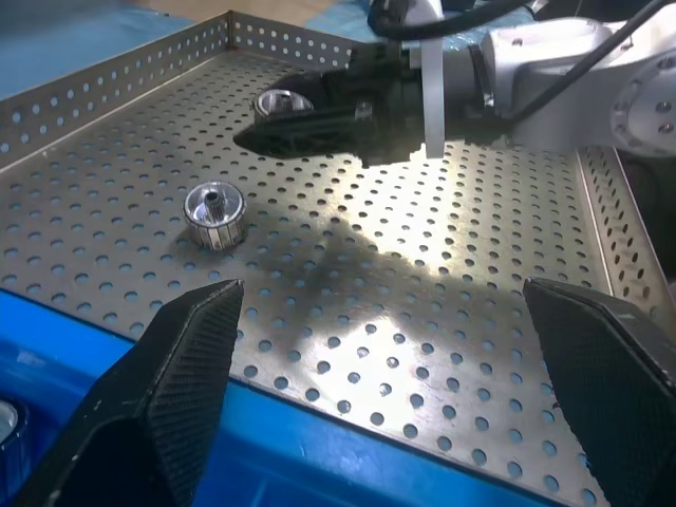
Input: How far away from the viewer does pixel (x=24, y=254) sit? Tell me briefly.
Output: 223 millimeters, roughly.
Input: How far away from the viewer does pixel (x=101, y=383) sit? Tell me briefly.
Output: 64 millimeters, roughly.
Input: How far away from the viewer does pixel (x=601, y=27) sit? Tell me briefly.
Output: 183 millimeters, roughly.
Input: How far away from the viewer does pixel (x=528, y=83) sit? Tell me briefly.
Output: 185 millimeters, roughly.
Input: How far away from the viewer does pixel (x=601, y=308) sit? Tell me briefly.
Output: 76 millimeters, roughly.
